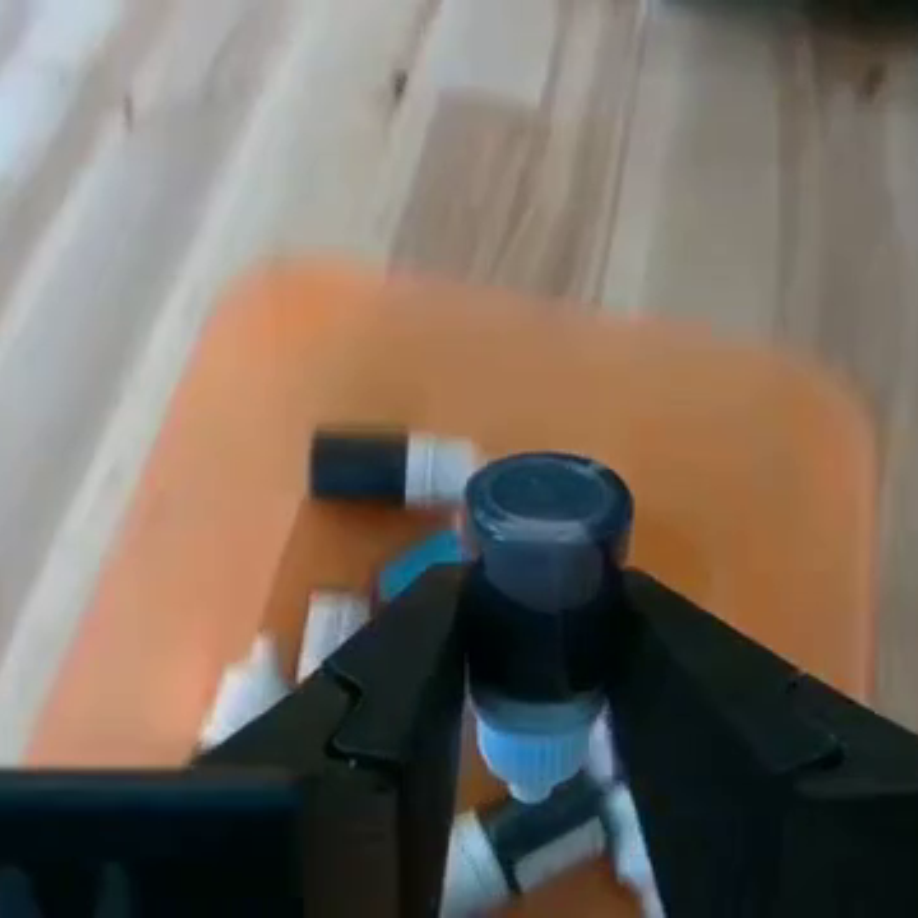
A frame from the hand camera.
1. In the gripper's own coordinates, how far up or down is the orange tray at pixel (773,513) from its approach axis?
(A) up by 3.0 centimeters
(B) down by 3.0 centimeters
(B) down by 3.0 centimeters
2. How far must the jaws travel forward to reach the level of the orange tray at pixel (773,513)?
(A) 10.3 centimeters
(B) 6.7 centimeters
(A) 10.3 centimeters
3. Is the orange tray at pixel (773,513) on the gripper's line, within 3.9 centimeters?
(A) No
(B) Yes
(A) No
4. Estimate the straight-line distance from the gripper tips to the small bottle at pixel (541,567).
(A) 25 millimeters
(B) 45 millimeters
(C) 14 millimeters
(A) 25 millimeters
